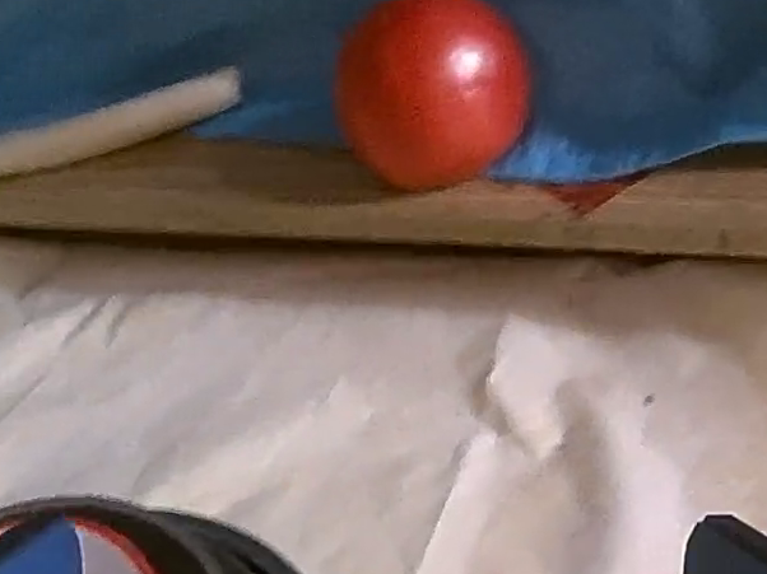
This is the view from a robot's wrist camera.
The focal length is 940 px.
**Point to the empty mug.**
The camera can't see the empty mug from here.

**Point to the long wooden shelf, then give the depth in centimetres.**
column 754, row 214, 28.9 centimeters

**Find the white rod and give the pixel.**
column 41, row 150

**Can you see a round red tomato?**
yes

